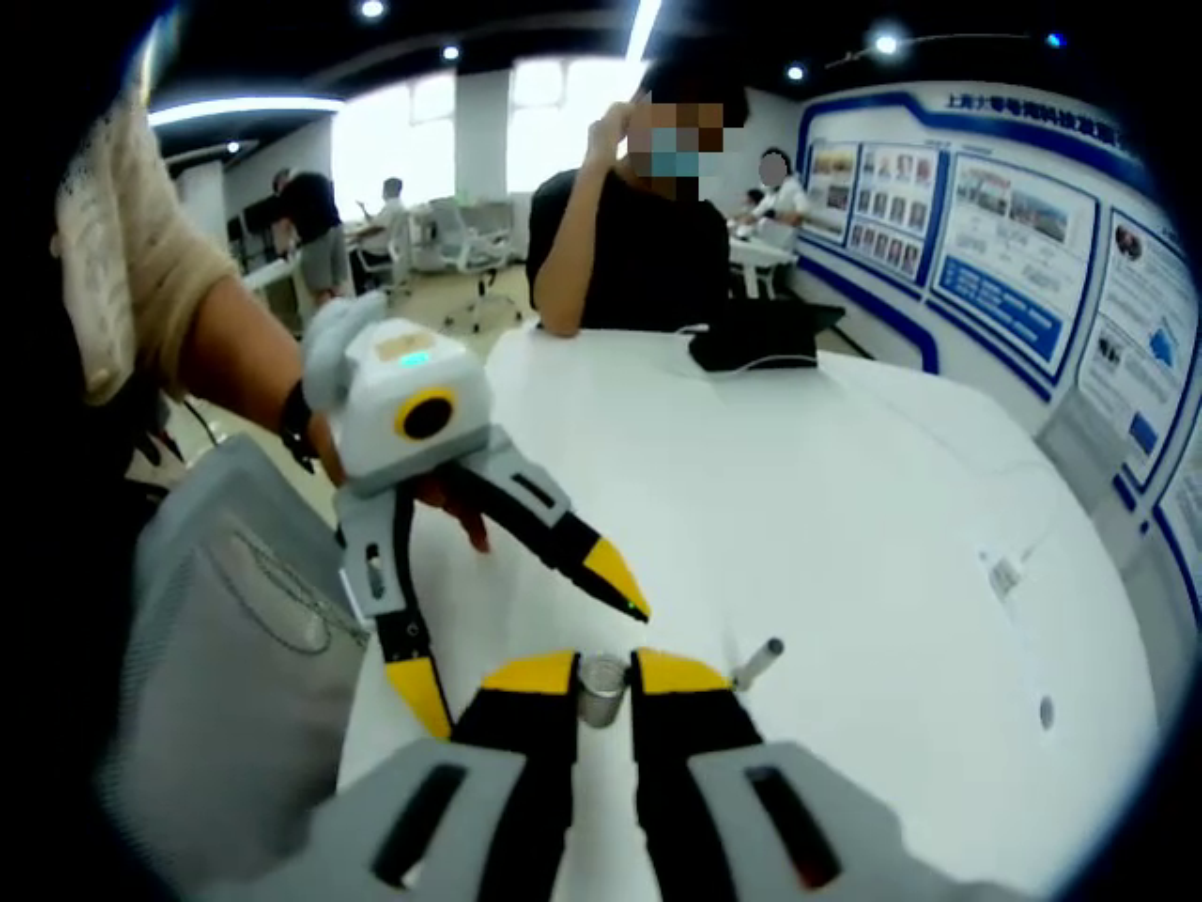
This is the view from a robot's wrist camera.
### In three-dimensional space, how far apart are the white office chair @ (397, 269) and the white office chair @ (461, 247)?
Estimated: 64.3 inches.

